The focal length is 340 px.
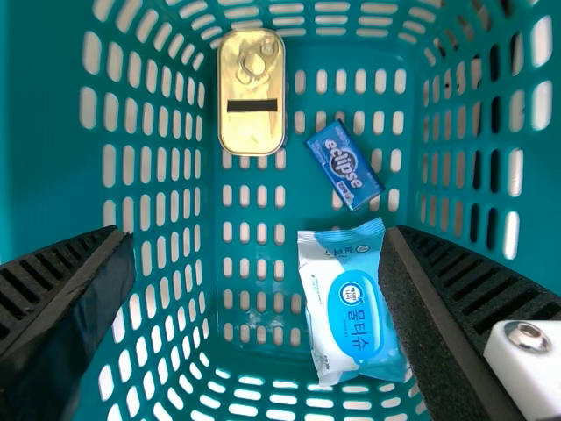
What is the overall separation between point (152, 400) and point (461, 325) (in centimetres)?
26.0

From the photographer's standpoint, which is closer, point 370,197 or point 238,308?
point 370,197

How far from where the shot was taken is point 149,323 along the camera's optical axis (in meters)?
0.251

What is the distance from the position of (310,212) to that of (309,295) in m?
0.081

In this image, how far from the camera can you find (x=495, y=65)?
191mm

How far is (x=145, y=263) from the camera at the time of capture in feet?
0.802

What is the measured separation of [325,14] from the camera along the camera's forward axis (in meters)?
0.261

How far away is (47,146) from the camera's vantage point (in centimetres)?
16.2

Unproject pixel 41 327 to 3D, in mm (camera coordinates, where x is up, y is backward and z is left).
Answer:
(-25, -70, 50)

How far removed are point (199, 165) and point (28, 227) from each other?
16.9 centimetres

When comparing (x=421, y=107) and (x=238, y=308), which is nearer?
(x=421, y=107)

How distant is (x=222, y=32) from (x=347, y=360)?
0.972 ft

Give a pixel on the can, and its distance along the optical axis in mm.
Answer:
(252, 91), 280 mm

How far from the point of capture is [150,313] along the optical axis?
0.829 feet

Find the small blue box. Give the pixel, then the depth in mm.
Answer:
(346,165), 305 mm

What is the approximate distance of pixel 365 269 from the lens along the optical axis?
0.288 metres

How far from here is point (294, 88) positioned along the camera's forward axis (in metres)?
0.323

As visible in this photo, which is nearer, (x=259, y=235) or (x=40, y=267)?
(x=40, y=267)

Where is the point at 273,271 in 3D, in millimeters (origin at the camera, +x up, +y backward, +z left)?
(-68, -350, 7)
